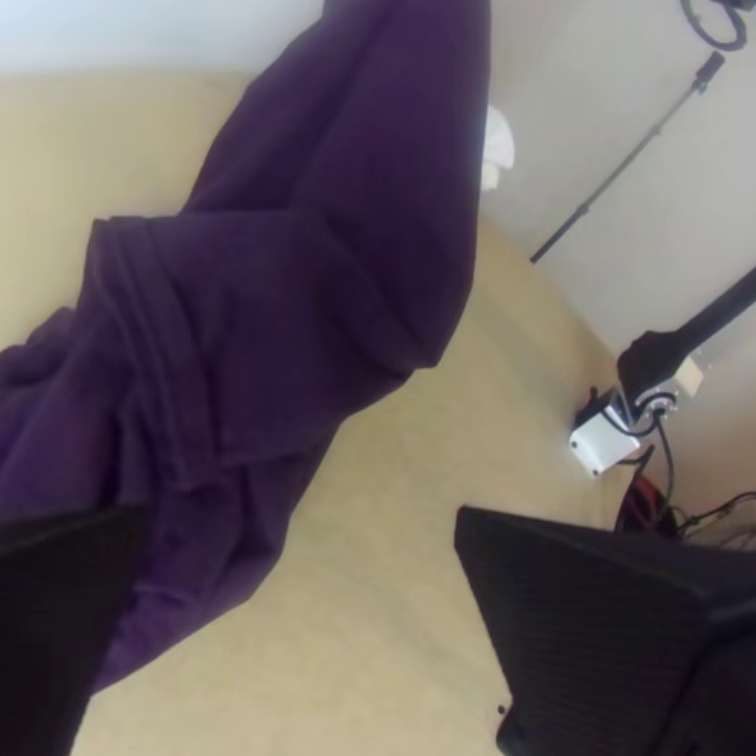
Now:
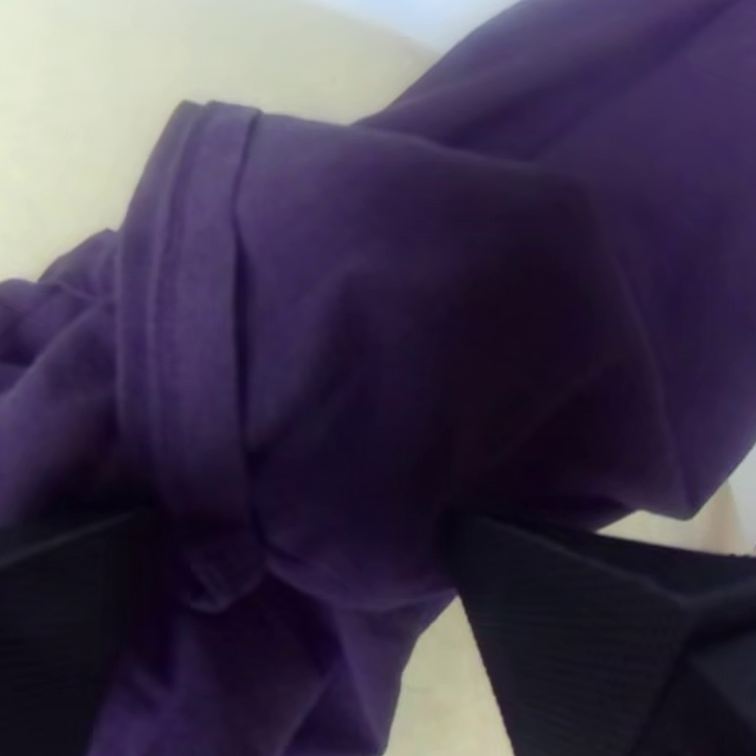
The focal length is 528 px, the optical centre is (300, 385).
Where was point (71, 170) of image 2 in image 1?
[3, 270]
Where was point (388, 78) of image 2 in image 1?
[197, 120]
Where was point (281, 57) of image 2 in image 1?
[111, 137]
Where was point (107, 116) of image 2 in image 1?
[11, 227]
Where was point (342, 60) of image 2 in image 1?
[157, 120]
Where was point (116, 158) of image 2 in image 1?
[28, 253]
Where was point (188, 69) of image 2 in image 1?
[50, 173]
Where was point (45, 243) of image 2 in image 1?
[6, 320]
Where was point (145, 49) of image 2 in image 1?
[16, 167]
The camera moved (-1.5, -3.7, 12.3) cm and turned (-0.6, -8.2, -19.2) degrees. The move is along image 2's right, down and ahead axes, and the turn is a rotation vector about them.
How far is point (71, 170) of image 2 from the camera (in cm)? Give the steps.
In image 1: (3, 270)
Lens distortion: too large to triangulate
Estimated depth ≈ 20.5 cm
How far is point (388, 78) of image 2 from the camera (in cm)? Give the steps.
In image 1: (197, 120)
Lens distortion: too large to triangulate
Estimated depth ≈ 41.6 cm
